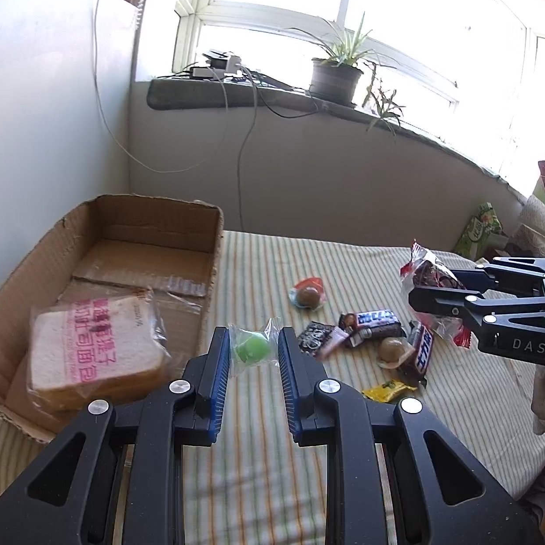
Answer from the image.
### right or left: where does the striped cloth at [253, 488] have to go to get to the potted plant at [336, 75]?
right

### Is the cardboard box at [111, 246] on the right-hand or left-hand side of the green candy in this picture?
left

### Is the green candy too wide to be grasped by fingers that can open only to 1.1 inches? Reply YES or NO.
NO

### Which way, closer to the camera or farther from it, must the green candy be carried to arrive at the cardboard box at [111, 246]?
farther

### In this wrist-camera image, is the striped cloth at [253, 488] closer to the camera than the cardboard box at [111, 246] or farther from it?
closer

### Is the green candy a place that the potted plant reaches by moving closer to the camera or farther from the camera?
closer

